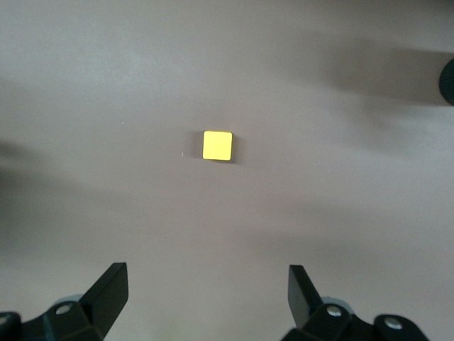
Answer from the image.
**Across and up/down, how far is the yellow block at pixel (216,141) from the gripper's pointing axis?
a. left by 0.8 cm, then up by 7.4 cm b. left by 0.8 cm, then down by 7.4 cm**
a

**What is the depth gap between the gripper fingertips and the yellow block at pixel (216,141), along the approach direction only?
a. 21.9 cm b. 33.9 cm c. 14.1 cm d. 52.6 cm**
b

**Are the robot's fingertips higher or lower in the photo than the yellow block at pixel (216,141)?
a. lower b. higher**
a

